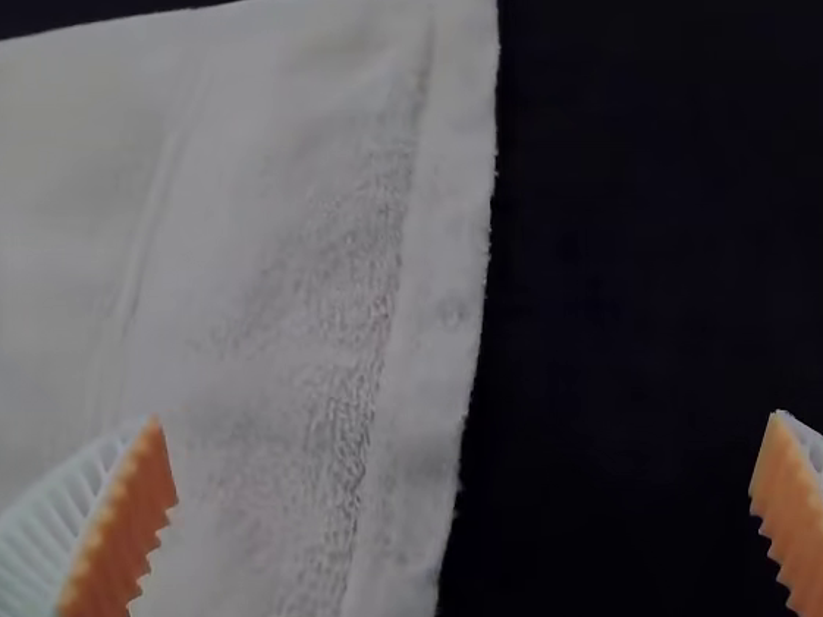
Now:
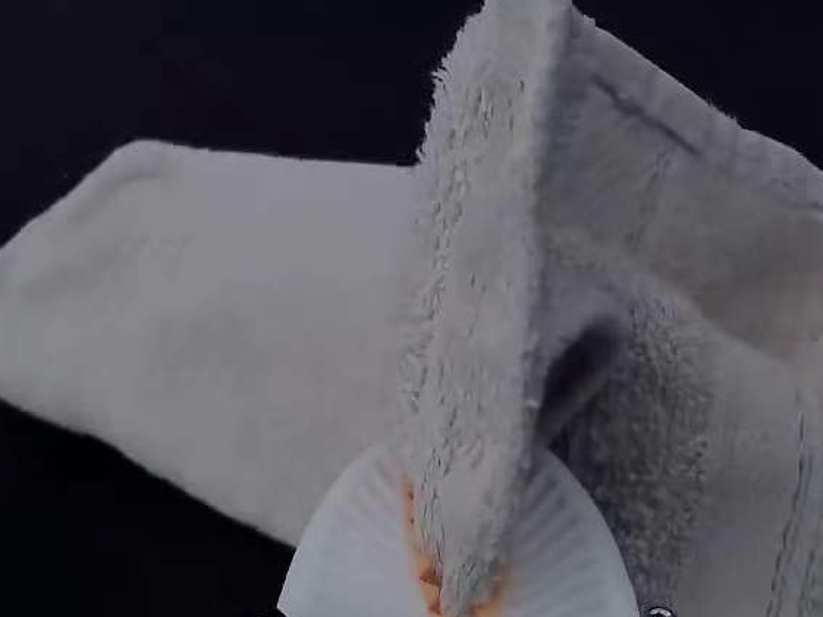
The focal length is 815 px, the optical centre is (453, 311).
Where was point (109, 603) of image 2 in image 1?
out of view
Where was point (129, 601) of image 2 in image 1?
out of view
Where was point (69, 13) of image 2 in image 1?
out of view
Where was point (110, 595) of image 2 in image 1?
out of view
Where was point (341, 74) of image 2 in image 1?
out of view
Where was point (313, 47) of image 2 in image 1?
out of view
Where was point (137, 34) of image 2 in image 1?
out of view
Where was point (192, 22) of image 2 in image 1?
out of view
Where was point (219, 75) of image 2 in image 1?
out of view
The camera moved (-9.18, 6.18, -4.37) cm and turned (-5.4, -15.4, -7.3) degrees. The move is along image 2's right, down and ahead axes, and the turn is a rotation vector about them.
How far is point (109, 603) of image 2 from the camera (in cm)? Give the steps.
Match in image 1: out of view, so can't triangulate
Depth ≈ 24.5 cm
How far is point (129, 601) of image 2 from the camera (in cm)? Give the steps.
Match in image 1: out of view, so can't triangulate
Depth ≈ 24.3 cm
